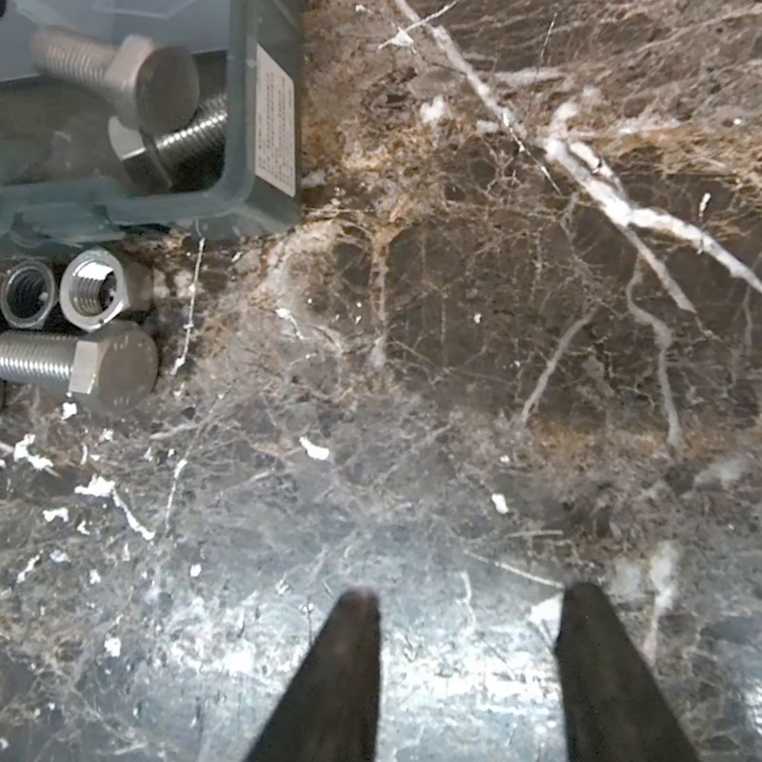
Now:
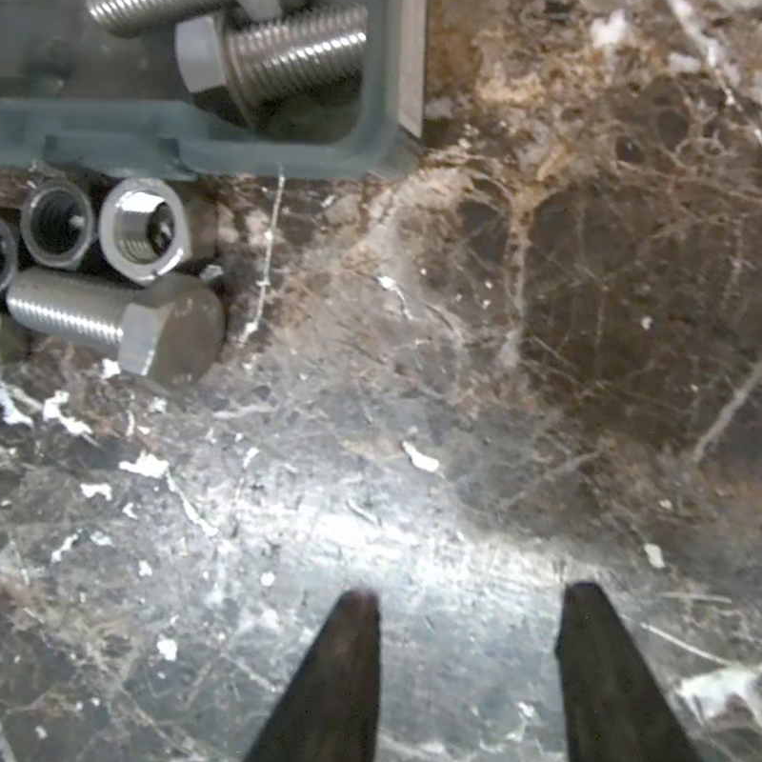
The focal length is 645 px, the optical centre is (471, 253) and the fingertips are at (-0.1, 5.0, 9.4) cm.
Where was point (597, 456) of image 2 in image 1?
[449, 428]
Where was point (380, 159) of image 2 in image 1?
[245, 200]
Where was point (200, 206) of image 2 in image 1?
[139, 271]
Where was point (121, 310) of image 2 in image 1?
[73, 350]
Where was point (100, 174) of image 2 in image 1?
[59, 248]
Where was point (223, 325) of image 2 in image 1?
[157, 363]
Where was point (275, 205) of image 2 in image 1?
[197, 264]
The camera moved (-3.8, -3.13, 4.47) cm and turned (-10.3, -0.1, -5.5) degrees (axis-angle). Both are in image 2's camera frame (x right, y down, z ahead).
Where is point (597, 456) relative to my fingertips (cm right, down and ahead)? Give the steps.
Match in image 1: (449, 428)
Lens distortion: small
With the camera's turn undone = (449, 428) rotated by (10.3, 0.1, 5.5) degrees = (440, 305)
Shift in x = 440 − 597 = -157 px
Pixels from centre = 440 − 471 = -31 px
Depth = (focal length × move right − pixels from centre × move ahead) / shift = (645 × (-3.8) − (-31) × 4.47) / (-157) = (-2451 − (-138.57)) / (-157) = -2312.43 / (-157) = 14.7 cm
Right of the camera ≈ 2.9 cm
Down from the camera ≈ 4.3 cm
Offset = (right, down, depth) − fingertips = (2.9, 4.3, 14.7) − (-0.1, 5.0, 9.4) = (3.0, -0.7, 5.3) cm
Between the fingers? no
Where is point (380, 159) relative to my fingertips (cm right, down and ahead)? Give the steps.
Match in image 1: (245, 200)
Lens distortion: small
With the camera's turn undone = (245, 200) rotated by (10.3, 0.1, 5.5) degrees = (250, 58)
Shift in x = 250 − 380 = -130 px
Pixels from centre = 250 − 471 = -221 px
Depth = (focal length × move right − pixels from centre × move ahead) / shift = (645 × (-3.8) − (-221) × 4.47) / (-130) = (-2451 − (-987.87)) / (-130) = -1463.13 / (-130) = 11.3 cm
Right of the camera = (x − centre x) × depth / focal length = (380 − 471) × 11.3 / 645 = -1.6 cm
Down from the camera = (y − centre y) × depth / focal length = (159 − 253) × 11.3 / 645 = -1.6 cm
Offset = (right, down, depth) − fingertips = (-1.6, -1.6, 11.3) − (-0.1, 5.0, 9.4) = (-1.5, -6.6, 1.9) cm
Between the fingers? no
